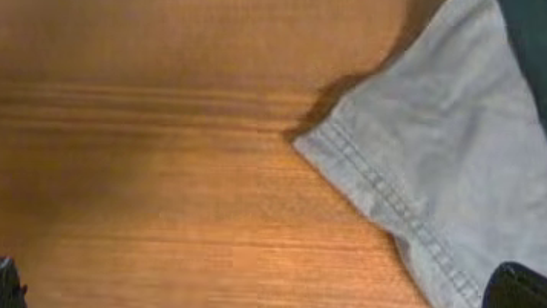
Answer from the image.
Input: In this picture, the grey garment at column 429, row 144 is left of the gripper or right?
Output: Right
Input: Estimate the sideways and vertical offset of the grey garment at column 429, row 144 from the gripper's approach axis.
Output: Right by 4.2 inches / down by 3.1 inches
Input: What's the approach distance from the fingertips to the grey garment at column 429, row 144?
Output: Around 7.7 inches
